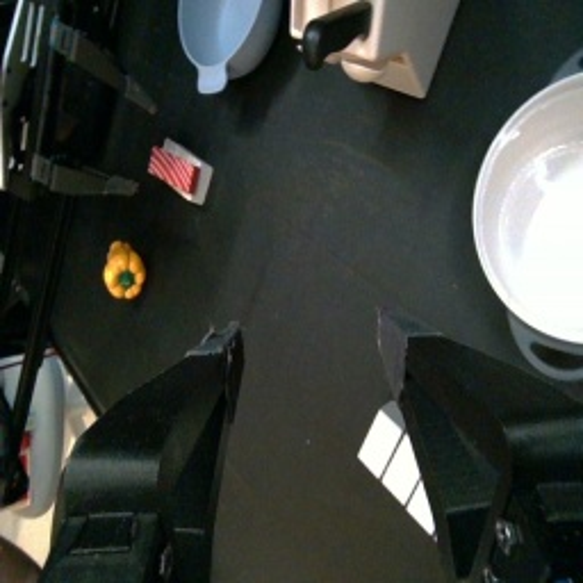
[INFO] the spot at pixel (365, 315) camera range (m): 0.33
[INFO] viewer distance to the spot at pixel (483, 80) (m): 0.28
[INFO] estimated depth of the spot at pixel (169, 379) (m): 0.10
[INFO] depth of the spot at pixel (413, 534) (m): 0.29
